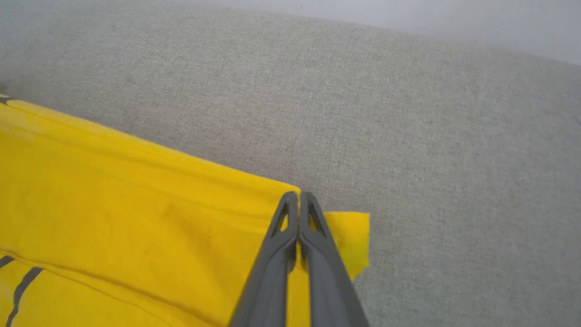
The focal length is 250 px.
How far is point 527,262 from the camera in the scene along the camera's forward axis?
0.159 m

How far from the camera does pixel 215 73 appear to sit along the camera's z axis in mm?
249

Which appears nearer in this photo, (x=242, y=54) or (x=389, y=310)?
(x=389, y=310)

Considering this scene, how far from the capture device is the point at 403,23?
0.382m

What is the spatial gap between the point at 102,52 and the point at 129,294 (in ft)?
0.847

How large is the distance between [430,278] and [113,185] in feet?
0.784

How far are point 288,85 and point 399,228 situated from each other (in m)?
0.159

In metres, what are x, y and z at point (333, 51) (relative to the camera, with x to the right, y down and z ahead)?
(0.045, -0.118, 0.261)

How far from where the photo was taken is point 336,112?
0.221 meters

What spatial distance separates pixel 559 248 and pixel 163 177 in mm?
293

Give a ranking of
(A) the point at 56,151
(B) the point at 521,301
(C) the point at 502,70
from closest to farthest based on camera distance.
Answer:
(B) the point at 521,301 < (A) the point at 56,151 < (C) the point at 502,70

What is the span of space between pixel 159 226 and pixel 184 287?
0.046 metres

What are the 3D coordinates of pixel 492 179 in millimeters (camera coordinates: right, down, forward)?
(160, 13, 187)

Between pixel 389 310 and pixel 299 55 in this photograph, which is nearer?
pixel 389 310

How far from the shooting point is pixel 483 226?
17.1 cm

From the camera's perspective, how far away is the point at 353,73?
0.244 m

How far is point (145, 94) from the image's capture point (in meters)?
0.240

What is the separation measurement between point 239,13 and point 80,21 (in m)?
0.202

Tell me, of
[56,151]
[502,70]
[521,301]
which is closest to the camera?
[521,301]

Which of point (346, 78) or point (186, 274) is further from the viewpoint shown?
point (346, 78)

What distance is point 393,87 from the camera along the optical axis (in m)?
0.234

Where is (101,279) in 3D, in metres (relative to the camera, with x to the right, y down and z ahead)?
(-0.127, 0.078, 0.165)

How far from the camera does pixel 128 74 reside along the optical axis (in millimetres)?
254
